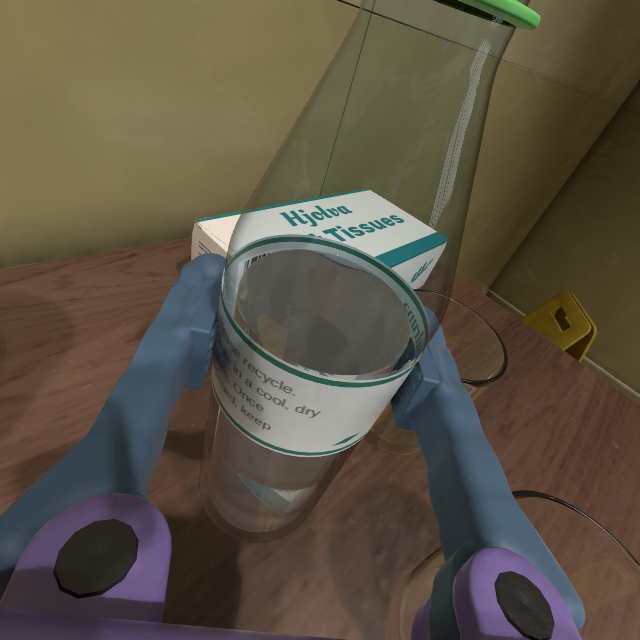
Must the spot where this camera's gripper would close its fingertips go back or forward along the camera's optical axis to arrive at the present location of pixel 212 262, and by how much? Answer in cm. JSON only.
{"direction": "back", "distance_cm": 2.0}

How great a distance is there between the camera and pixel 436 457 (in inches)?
3.76

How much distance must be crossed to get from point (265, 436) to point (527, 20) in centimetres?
10.6

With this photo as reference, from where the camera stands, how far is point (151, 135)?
317 millimetres

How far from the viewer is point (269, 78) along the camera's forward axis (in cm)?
35.4

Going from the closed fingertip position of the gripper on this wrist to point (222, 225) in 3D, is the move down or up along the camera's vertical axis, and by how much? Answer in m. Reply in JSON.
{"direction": "up", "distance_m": 0.072}

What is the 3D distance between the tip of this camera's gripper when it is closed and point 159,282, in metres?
0.234

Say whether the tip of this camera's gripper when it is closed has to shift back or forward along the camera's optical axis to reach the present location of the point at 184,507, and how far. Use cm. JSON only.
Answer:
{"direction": "forward", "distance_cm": 6.3}

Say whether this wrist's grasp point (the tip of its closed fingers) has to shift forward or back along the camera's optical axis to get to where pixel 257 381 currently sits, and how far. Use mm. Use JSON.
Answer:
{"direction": "back", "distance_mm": 42}

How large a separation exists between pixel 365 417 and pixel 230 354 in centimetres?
4.2

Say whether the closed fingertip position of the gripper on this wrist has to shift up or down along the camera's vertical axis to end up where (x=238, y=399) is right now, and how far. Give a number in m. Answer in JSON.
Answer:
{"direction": "down", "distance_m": 0.024}

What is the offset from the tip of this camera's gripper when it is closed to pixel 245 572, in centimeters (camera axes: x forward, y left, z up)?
(4.9, 3.5, -12.9)

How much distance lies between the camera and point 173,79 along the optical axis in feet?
0.986

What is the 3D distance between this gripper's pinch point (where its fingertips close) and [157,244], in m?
0.283

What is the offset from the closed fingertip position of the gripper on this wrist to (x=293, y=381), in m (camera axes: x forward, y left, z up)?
(-0.048, 0.004, -0.016)

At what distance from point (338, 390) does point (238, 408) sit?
0.034m

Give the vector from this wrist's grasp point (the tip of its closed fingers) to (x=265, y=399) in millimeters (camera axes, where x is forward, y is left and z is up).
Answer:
(-40, 12, -22)

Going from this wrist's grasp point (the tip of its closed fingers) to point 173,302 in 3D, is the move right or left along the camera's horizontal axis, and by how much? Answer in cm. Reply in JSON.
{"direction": "left", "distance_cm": 3.8}

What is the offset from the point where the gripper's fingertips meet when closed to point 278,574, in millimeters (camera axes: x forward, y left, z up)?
(52, 19, -132)

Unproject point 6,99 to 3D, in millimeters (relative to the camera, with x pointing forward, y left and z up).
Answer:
(243, 209, 147)
